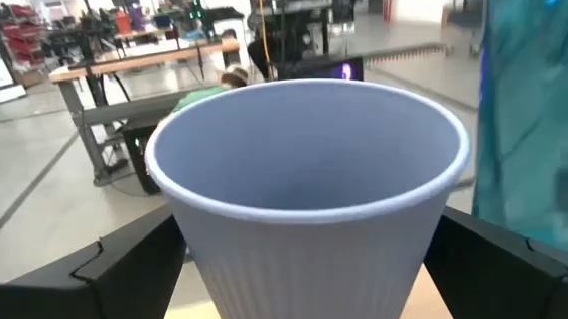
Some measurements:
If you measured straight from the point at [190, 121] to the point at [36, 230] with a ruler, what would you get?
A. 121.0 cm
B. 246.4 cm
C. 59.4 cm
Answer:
B. 246.4 cm
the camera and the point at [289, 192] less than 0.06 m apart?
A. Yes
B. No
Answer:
B. No
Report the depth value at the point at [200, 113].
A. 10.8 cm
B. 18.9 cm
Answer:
A. 10.8 cm
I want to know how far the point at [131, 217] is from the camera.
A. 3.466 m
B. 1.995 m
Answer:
B. 1.995 m
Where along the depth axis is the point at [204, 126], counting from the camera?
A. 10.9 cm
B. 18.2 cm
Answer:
A. 10.9 cm
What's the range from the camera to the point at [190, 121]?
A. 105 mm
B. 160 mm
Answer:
A. 105 mm
